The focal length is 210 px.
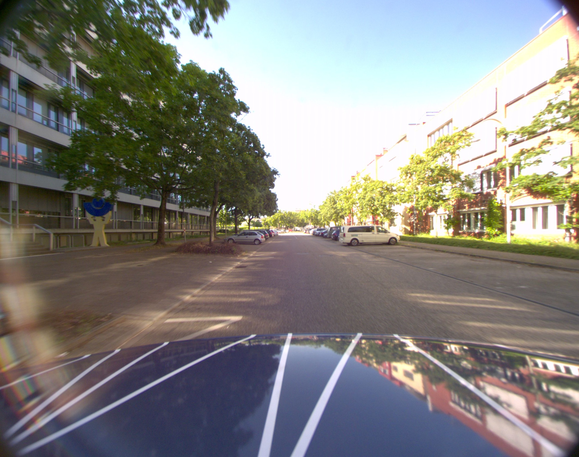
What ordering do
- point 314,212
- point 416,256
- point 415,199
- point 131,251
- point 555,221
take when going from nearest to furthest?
point 416,256 < point 131,251 < point 555,221 < point 415,199 < point 314,212

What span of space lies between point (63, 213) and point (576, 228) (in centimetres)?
3636

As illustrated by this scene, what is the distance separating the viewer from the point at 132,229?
2269 centimetres

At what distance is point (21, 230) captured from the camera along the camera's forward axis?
13338mm

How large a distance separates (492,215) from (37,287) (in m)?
26.0

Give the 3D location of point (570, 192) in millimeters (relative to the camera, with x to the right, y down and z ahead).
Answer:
(16565, -2127, 12079)

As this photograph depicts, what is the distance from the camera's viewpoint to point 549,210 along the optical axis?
14.1 m

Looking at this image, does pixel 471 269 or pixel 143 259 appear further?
pixel 143 259

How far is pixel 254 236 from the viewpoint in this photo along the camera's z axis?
20669 mm

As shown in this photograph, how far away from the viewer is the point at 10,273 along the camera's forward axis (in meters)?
6.93

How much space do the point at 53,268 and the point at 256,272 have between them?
7.69 metres

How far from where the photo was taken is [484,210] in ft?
61.5

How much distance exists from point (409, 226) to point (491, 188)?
1323 centimetres

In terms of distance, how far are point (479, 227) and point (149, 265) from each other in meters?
26.3

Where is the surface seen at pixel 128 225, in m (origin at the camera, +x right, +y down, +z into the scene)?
(-18.54, -0.30, 23.77)

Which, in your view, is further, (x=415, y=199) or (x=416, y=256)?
(x=415, y=199)

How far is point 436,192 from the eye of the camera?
1661cm

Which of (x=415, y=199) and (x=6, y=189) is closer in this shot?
(x=6, y=189)

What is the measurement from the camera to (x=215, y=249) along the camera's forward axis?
39.1ft

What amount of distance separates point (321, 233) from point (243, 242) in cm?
1873

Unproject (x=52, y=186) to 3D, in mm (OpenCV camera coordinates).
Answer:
(-17312, -3037, 15122)

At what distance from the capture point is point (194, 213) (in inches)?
1573

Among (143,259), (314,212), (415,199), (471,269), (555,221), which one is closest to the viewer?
(471,269)
